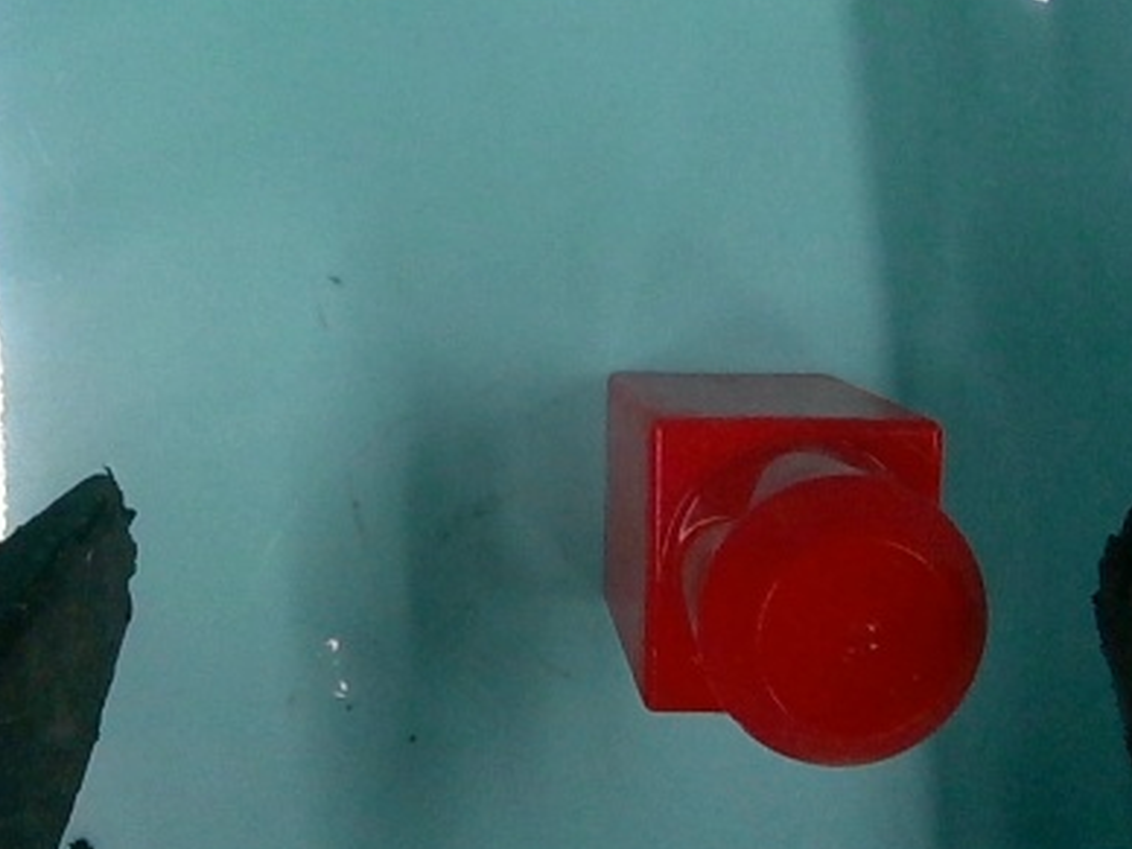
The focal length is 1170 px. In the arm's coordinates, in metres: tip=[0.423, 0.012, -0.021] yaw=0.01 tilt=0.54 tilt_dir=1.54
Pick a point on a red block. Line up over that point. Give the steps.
Red block: pixel (786, 541)
Going straight down, the gripper lands at: (571, 436)
Offset right in the picture ≈ 0.014 m
Offset up in the picture ≈ -0.001 m
Picture right, in the arm's axes = (cos(yaw), sin(yaw)) = (cos(0.01), sin(0.01)) = (1.000, 0.010)
Picture up, in the arm's axes = (-sin(yaw), cos(yaw)) = (-0.010, 1.000)
Move = offset right * picture right + offset up * picture up = 0.014 * (1.000, 0.010) + (-0.001) * (-0.010, 1.000) = (0.014, -0.001) m
New position = tip + move = (0.423, 0.012) + (0.014, -0.001) = (0.437, 0.011) m
Length of the move = sqrt(0.014^2 + (-0.001)^2) = 0.014 m
Already lined up (within 0.02 m)? 0.014 < 0.02, so yes
